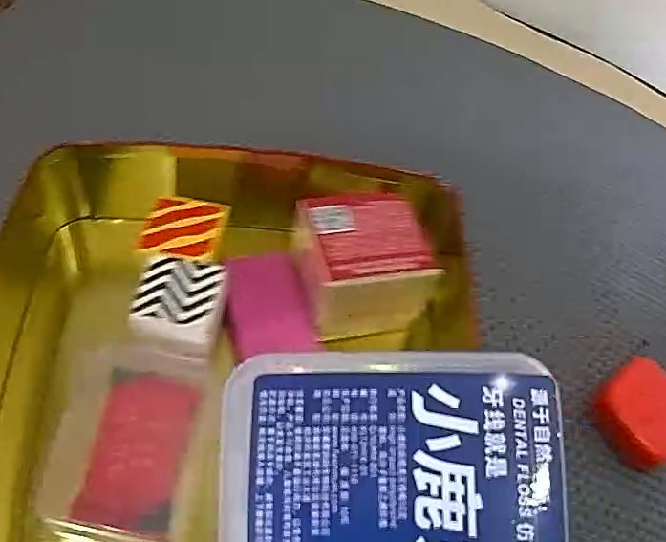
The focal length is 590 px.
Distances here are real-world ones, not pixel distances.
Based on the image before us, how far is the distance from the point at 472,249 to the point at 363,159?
7.6 cm

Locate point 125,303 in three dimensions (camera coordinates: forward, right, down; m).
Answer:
(0.232, -0.085, 0.010)

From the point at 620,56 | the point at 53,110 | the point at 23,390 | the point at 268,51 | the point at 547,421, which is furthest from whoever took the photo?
the point at 620,56

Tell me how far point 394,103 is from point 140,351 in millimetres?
218

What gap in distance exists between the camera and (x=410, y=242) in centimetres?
21.8

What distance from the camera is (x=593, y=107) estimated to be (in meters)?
0.390

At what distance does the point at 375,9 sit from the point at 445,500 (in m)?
0.418

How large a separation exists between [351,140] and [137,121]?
11.8cm

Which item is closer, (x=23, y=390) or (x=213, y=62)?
(x=23, y=390)

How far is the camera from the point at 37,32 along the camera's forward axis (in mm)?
373

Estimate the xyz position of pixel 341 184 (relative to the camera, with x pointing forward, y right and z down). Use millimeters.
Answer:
(232, 3, -34)

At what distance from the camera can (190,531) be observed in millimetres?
179

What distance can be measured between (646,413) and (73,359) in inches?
9.16

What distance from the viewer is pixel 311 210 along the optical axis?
0.719ft

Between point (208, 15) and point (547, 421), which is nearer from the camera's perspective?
point (547, 421)

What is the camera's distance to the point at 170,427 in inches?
7.40

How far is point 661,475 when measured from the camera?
0.710 ft

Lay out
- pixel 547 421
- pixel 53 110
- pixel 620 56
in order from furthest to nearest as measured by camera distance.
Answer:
1. pixel 620 56
2. pixel 53 110
3. pixel 547 421

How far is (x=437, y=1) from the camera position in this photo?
0.450 m

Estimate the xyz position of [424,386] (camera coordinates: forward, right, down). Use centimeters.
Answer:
(9.6, 1.5, 1.9)

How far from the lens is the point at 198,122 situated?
0.313 metres

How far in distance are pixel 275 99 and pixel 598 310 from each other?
0.210 metres

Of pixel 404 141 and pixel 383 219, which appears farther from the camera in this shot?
pixel 404 141
